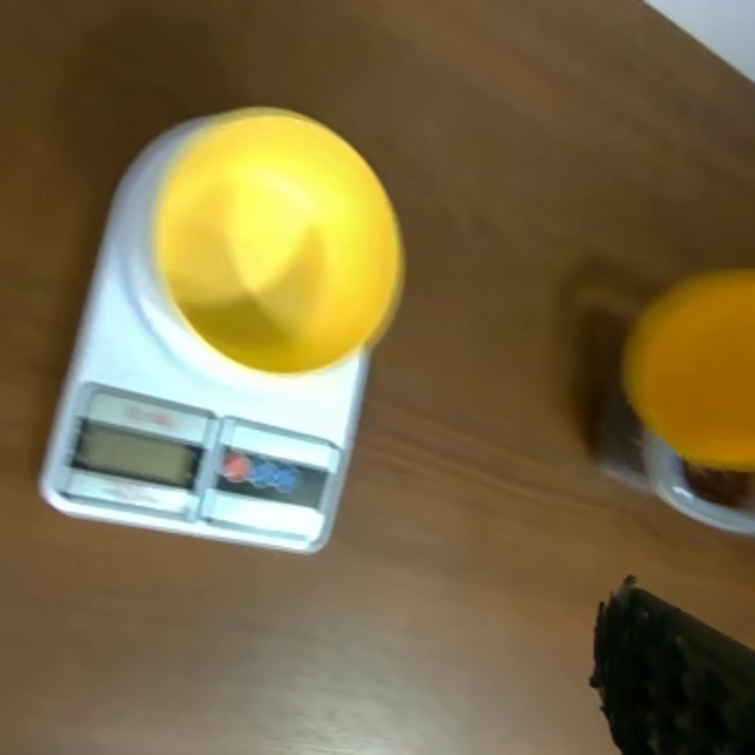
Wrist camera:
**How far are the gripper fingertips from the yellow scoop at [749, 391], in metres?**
roughly 0.217 meters

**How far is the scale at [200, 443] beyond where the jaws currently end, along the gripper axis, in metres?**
That'd be 0.228 meters.

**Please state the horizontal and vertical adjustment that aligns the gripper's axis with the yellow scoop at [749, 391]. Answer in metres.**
Move 0.161 meters right and 0.036 meters down.

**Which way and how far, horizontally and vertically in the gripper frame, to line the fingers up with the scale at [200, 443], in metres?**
Move 0.047 meters left and 0.111 meters down.

